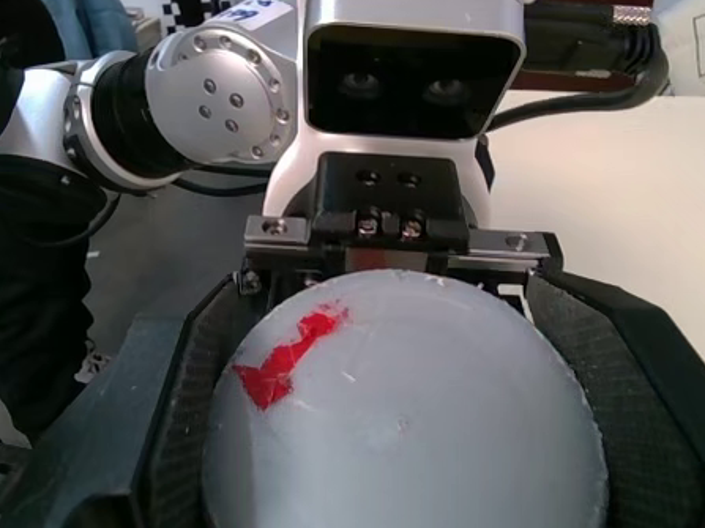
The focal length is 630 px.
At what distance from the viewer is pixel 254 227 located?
0.444 ft

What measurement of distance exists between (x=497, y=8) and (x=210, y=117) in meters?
0.158

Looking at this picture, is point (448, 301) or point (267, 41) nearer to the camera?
point (448, 301)

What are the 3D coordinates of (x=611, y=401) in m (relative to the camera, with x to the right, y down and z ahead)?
(0.031, 0.017, 0.077)

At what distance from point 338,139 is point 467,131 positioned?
30mm

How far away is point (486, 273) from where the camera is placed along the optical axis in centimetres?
13.4

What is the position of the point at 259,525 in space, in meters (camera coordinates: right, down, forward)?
(-0.010, 0.029, 0.070)

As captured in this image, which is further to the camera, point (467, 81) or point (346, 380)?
point (467, 81)

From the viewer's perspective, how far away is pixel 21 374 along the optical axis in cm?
88.6

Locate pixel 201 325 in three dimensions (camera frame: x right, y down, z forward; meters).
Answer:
(-0.019, 0.008, 0.079)

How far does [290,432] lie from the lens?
7.4 centimetres

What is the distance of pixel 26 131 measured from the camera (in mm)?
274

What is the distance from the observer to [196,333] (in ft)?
0.255

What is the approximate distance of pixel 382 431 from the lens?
0.074 m

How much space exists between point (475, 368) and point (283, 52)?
0.579 feet

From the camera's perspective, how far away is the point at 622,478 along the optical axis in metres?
0.073

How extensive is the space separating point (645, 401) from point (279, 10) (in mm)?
209

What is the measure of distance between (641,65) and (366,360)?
105 mm

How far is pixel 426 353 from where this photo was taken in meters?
0.080

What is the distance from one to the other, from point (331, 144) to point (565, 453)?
0.096 metres

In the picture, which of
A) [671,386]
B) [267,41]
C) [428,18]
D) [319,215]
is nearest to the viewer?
[671,386]

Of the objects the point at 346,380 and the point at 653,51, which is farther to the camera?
the point at 653,51

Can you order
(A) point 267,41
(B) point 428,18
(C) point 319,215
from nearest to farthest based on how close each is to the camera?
(B) point 428,18
(C) point 319,215
(A) point 267,41
